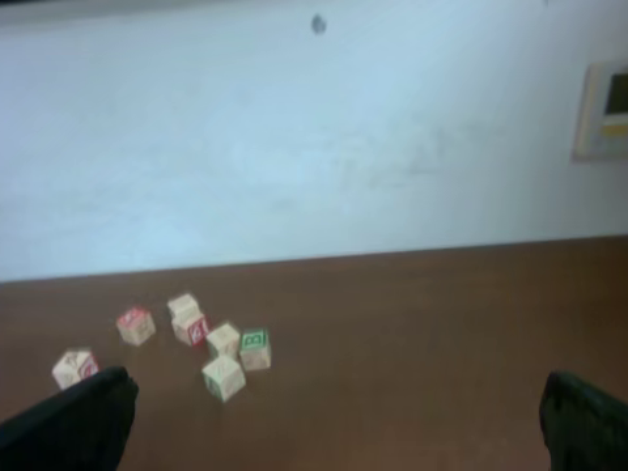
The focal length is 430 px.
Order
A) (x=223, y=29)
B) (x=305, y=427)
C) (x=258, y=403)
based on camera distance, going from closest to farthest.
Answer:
(x=305, y=427) → (x=258, y=403) → (x=223, y=29)

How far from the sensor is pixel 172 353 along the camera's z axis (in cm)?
52.4

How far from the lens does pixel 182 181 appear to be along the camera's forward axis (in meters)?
0.632

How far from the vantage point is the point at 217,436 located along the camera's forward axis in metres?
0.413

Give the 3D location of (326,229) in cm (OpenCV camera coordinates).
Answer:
(2.0, -0.9, 66.0)

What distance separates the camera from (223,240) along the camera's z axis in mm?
677

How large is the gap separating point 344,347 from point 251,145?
30.2cm

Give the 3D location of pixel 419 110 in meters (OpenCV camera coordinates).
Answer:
(0.142, -0.168, 0.562)

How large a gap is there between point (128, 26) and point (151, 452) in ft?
1.595

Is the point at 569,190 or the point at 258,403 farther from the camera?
the point at 569,190

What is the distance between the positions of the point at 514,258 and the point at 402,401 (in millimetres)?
315

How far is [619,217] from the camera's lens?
624mm

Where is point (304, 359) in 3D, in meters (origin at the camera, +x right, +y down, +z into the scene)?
(-0.011, 0.142, 0.489)

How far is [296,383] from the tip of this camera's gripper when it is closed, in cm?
38.6

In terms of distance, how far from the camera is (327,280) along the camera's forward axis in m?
0.624

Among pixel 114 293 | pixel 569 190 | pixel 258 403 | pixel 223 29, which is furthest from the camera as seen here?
pixel 114 293

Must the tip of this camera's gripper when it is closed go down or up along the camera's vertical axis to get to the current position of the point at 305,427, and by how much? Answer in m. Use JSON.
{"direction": "down", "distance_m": 0.150}

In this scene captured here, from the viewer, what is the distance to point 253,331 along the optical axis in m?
0.496

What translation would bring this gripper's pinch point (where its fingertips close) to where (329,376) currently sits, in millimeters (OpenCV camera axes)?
(12, 119, 368)

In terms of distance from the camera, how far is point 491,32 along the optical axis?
51.0cm

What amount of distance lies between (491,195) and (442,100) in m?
0.164

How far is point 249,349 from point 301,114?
0.312 metres

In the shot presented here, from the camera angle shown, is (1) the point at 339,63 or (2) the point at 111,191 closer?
(1) the point at 339,63

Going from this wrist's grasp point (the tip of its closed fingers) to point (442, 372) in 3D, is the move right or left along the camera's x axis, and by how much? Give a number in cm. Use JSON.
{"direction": "right", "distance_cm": 13.3}

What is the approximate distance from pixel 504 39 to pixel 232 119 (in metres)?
0.365

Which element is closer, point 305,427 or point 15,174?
point 305,427

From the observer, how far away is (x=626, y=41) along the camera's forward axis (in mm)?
504
